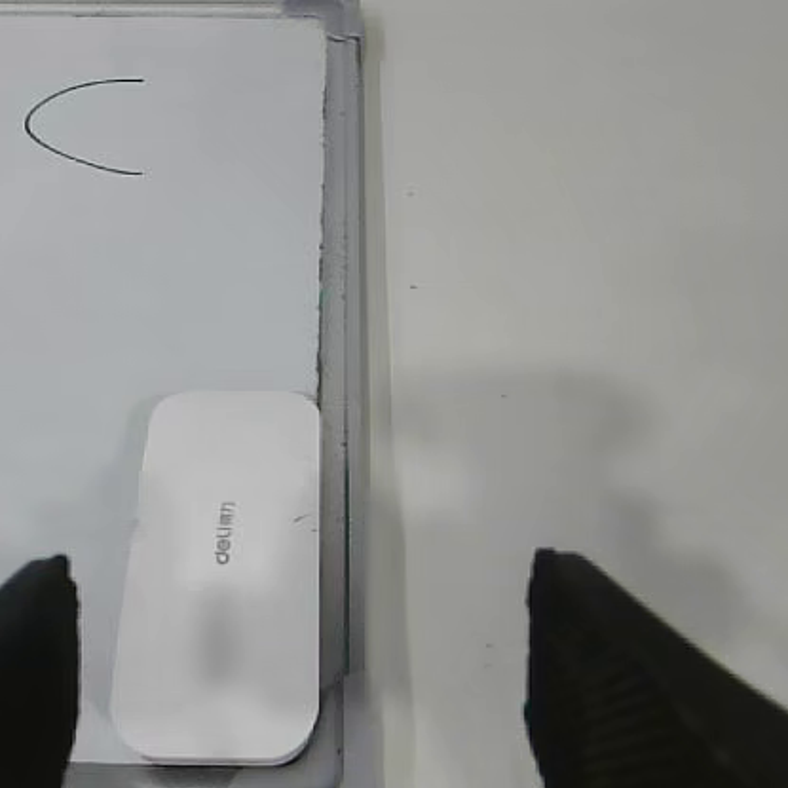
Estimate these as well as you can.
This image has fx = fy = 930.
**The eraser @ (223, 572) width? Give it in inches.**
Best guess: 2.4 inches.

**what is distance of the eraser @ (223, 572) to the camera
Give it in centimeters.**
I'd estimate 29.5 centimeters.

